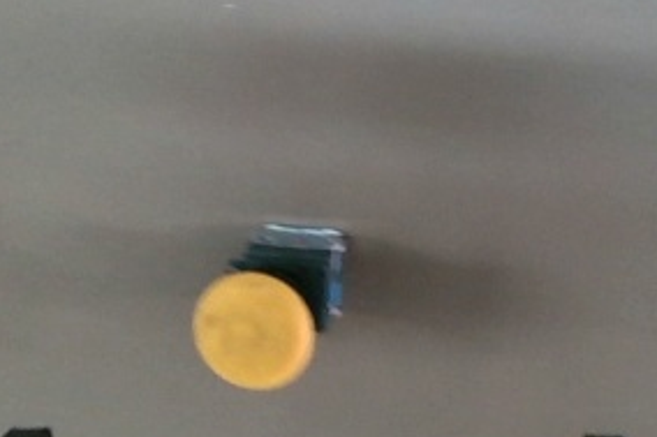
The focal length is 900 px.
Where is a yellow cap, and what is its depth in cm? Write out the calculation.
Position in the image: (253, 324)
Edges: (195, 330), (315, 330)
Apparent span = 315 − 195 = 120 px
Actual span ≈ 3.9 cm
Distance = focal length × actual span ÷ apparent span = 900 × 3.9 ÷ 120 = 29.2 cm
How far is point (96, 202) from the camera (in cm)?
36.2
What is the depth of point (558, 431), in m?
0.372
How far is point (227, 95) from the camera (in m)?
0.351
